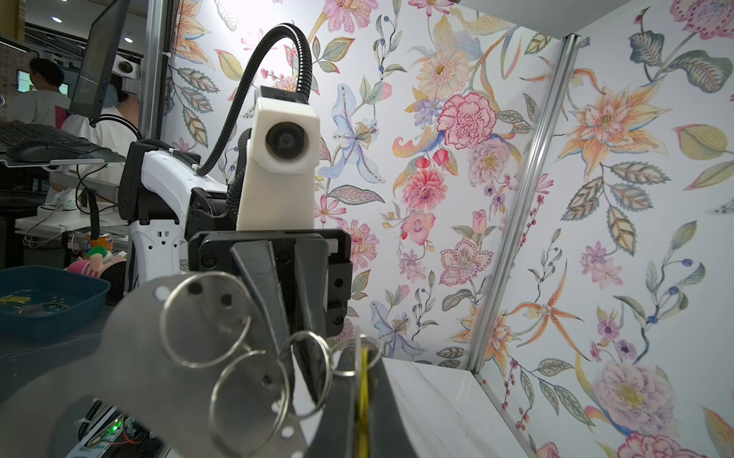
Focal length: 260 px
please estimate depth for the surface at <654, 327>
That's 44.5 centimetres.
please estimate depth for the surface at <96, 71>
That's 55.6 centimetres.
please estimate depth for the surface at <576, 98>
That's 67.4 centimetres.
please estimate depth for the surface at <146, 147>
That's 38.0 centimetres.
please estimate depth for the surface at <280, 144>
That's 14.0 centimetres.
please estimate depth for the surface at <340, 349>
That's 78.7 centimetres.
